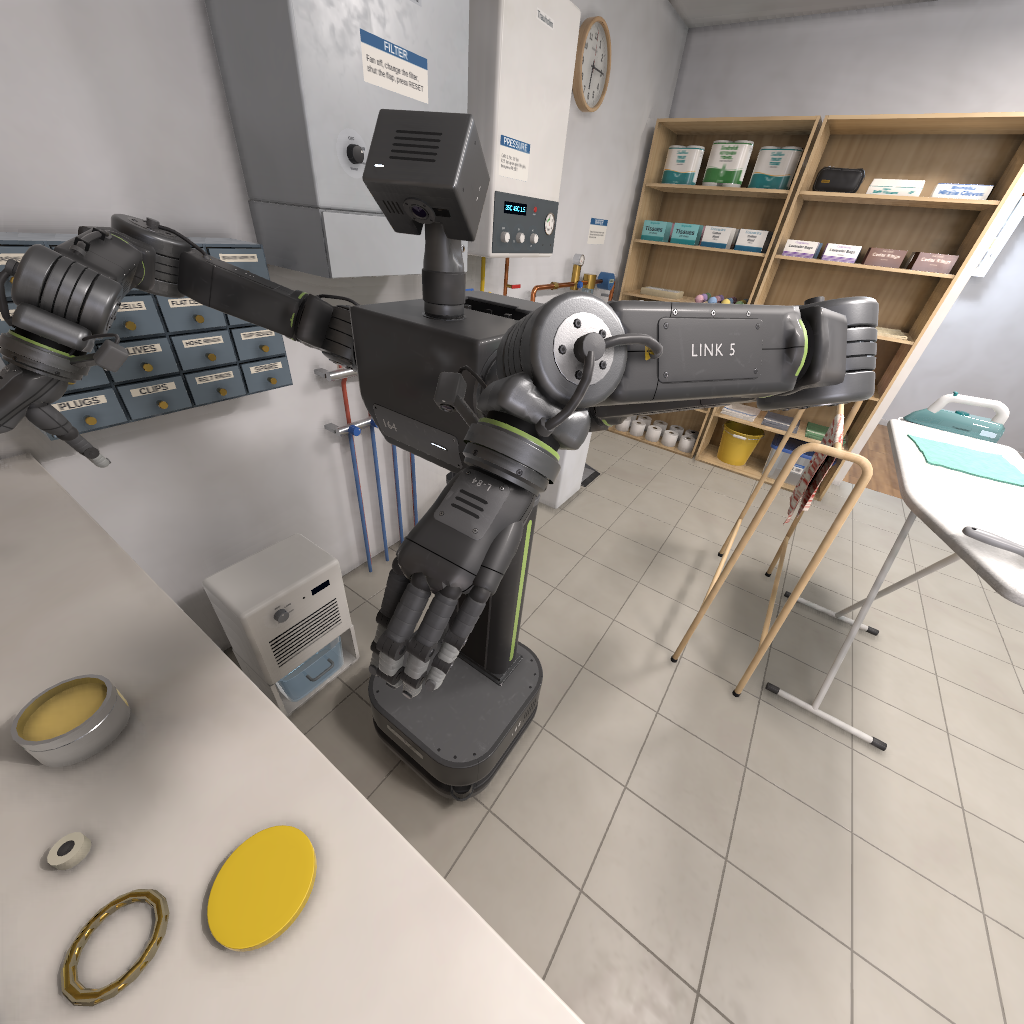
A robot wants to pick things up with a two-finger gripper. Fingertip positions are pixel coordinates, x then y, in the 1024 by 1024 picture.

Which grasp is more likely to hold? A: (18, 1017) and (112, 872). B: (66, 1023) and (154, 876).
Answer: B

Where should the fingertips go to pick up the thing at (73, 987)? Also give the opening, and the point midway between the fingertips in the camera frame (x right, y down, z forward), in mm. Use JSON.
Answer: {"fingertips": [[78, 1021], [153, 878]], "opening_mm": 83, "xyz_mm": [-325, 358, 345]}

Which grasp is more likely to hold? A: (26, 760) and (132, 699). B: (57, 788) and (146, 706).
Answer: A

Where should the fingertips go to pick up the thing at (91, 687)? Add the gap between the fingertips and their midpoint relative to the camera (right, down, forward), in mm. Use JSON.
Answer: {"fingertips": [[29, 762], [129, 694]], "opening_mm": 90, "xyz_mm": [-486, 243, 472]}

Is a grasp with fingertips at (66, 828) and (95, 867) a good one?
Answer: Yes

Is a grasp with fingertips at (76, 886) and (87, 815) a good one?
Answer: Yes

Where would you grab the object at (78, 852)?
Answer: [[42, 884], [102, 825]]

